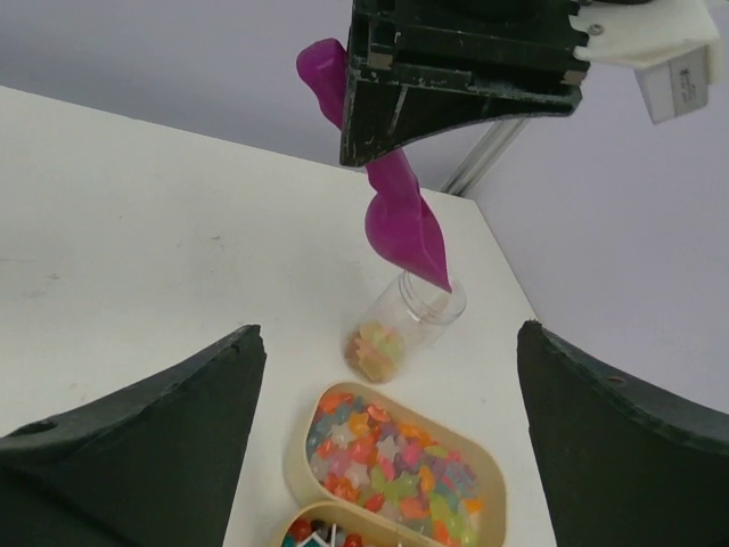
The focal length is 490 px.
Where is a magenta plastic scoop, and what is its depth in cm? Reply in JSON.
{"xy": [404, 234], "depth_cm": 32.2}
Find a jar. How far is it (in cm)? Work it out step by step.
Location: (415, 310)
Edges: (378, 299), (424, 345)
Apparent size = √((424 − 378)² + (345 − 299)²) = 65 px
Actual size ≈ 5.8 cm
Depth = focal length × actual size / apparent size = 490 × 5.8 / 65 = 43.7 cm
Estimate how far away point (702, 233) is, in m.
0.544
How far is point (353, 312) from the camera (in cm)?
52.2
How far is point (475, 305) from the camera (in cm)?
64.7
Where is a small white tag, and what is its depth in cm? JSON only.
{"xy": [672, 82], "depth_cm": 20.6}
